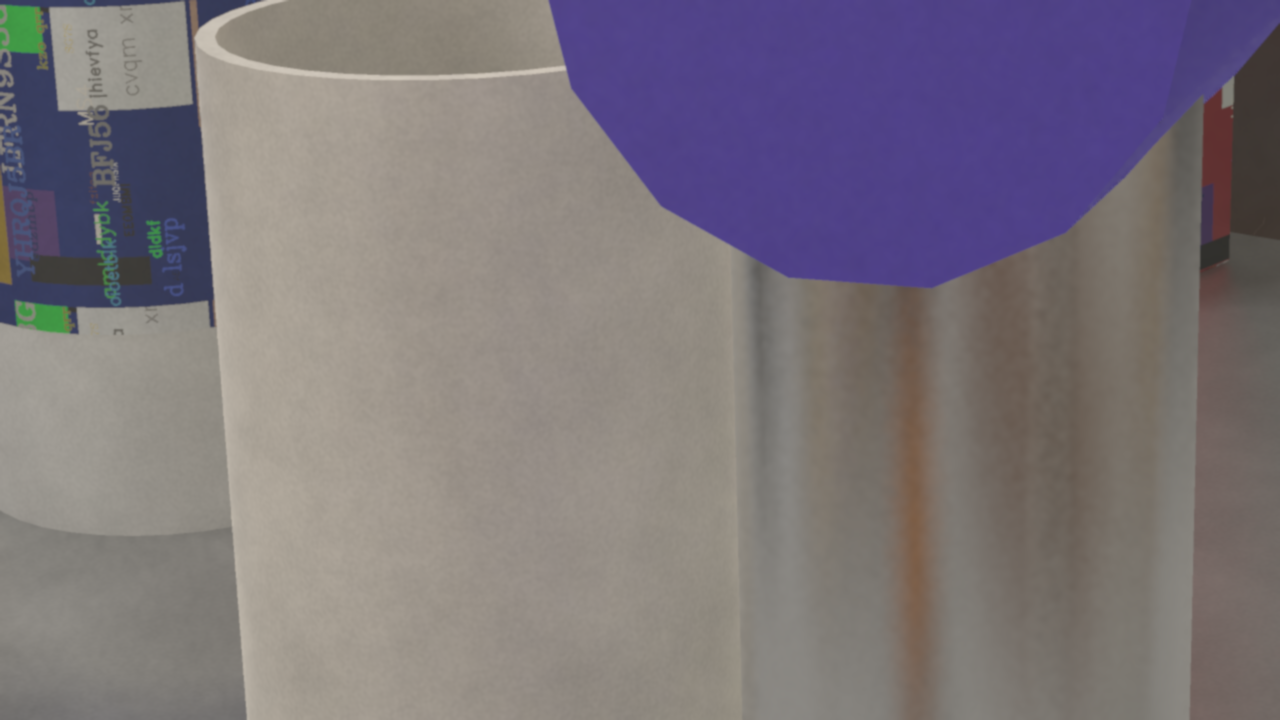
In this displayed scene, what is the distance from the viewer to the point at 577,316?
43.9 centimetres

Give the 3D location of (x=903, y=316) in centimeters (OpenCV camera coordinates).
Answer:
(2.6, -0.4, 30.2)

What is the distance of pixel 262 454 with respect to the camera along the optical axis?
1.502 feet

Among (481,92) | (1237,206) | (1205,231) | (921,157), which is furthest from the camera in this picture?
(1237,206)

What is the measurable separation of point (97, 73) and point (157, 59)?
11 mm

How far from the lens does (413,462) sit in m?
0.443

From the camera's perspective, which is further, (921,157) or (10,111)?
(10,111)

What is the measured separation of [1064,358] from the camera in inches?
11.92

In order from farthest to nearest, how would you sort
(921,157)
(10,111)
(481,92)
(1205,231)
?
(1205,231)
(10,111)
(481,92)
(921,157)

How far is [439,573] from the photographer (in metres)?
0.448

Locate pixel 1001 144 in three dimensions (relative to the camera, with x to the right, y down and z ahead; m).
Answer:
(0.033, -0.020, 0.282)

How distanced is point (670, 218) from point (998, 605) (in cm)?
14.7

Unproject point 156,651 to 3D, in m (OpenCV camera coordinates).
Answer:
(-0.083, 0.050, 0.530)

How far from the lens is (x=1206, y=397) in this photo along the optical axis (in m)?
0.643

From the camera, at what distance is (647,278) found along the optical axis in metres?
0.445

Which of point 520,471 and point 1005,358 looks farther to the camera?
point 520,471

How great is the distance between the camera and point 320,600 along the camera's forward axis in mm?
457

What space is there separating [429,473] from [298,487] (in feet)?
0.074

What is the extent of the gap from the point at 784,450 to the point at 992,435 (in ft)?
0.076

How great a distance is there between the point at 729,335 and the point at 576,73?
0.174 m

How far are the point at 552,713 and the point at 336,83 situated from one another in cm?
9.9

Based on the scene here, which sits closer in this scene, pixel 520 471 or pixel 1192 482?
pixel 1192 482

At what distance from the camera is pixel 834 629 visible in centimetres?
31.6
